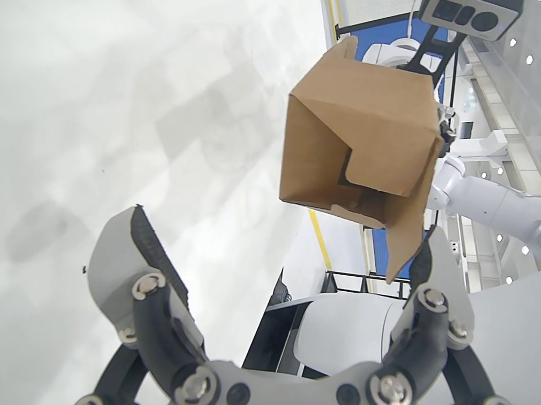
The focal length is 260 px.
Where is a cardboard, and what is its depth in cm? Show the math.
Location: (362, 146)
Edge pixels: (293, 90), (428, 193)
Size in pixels = sqrt((428 - 293)^2 + (193 - 90)^2) = 170 px
Physical size ≈ 9.0 cm
Distance from the camera = focal length * physical size / size in pixels = 260 * 9.0 / 170 = 13.8 cm
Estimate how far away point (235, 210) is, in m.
0.305
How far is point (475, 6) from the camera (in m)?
0.168
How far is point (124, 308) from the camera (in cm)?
7.7
